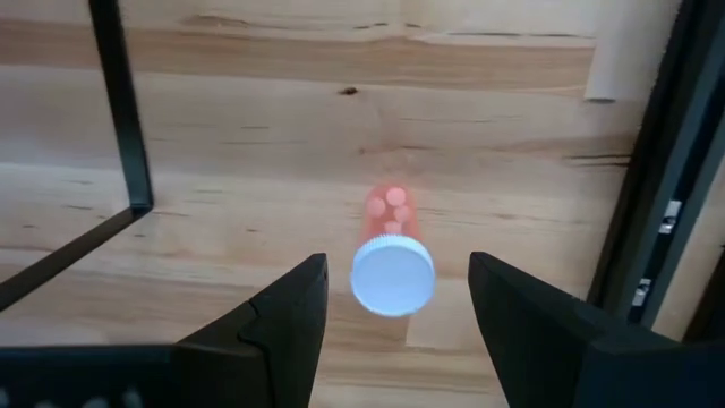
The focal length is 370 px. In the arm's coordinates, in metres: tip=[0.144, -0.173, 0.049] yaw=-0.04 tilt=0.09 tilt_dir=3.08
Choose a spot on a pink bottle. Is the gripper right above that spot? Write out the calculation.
Pink bottle: at (392, 255)
Spot straight below the gripper: (406, 261)
Offset right in the image ≈ -0.004 m
Offset up in the image ≈ 0.002 m
Image right, in the arm's axes = (cos(yaw), sin(yaw)) = (cos(-0.04), sin(-0.04)) = (0.999, -0.040)
Image up, in the arm's axes = (-sin(yaw), cos(yaw)) = (0.040, 0.999)
Move = offset right · image right + offset up · image up = -0.004 · (0.999, -0.040) + 0.002 · (0.040, 0.999) = (-0.004, 0.002) m
Goal = tip + move = (0.144, -0.173) + (-0.004, 0.002) = (0.140, -0.171) m
Length of the move = √((-0.004)² + 0.002²) = 0.004 m
Lined up (within 0.02 m)? 0.004 < 0.02, so yes
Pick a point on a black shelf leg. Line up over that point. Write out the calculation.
Black shelf leg: at (122, 108)
Spot straight below the gripper: (406, 261)
Offset right in the image ≈ -0.126 m
Offset up in the image ≈ 0.039 m
Image right, in the arm's axes = (cos(yaw), sin(yaw)) = (cos(-0.04), sin(-0.04)) = (0.999, -0.040)
Image up, in the arm's axes = (-sin(yaw), cos(yaw)) = (0.040, 0.999)
Move = offset right · image right + offset up · image up = -0.126 · (0.999, -0.040) + 0.039 · (0.040, 0.999) = (-0.124, 0.044) m
Goal = tip + move = (0.144, -0.173) + (-0.124, 0.044) = (0.020, -0.129) m
Length of the move = √((-0.124)² + 0.044²) = 0.132 m
Lined up before the move (within 0.02 m)? 0.132 ≥ 0.02, so no
